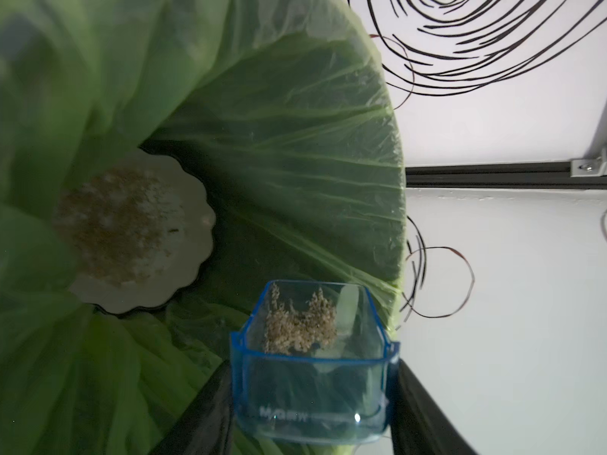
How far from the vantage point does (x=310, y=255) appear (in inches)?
8.20

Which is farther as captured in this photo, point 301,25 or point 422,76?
point 422,76

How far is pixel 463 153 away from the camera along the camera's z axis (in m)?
0.447

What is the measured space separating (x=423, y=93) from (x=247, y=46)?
37.8 centimetres

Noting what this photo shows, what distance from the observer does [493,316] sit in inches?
14.56

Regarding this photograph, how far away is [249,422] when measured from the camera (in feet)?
0.219

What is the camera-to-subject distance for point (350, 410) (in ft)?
0.231

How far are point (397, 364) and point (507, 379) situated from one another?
387 millimetres

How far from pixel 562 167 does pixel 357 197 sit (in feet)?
1.372

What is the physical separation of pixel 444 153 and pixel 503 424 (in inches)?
15.38

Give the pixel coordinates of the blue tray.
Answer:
(311, 418)

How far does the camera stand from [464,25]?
0.291 metres

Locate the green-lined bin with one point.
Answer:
(290, 157)

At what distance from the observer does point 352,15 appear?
0.347 ft

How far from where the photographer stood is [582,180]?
1.206 feet

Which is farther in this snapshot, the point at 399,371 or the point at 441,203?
the point at 441,203

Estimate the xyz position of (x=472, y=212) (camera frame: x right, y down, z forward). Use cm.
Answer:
(30.8, -2.5, 45.1)

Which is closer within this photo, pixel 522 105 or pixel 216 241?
pixel 216 241

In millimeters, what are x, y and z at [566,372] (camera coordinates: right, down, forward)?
(327, 169, 306)
